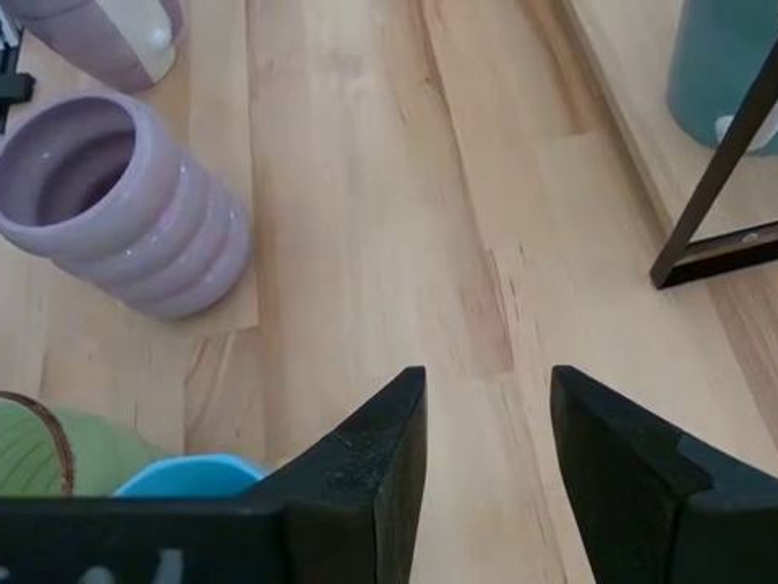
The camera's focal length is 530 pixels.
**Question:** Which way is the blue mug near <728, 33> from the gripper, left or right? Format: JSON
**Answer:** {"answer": "right"}

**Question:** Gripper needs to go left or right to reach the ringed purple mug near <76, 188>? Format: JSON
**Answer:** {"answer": "left"}

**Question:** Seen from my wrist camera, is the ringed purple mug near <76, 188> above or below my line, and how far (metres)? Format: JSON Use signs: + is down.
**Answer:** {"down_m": -0.012}

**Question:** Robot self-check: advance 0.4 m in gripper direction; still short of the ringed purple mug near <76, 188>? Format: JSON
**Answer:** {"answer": false}

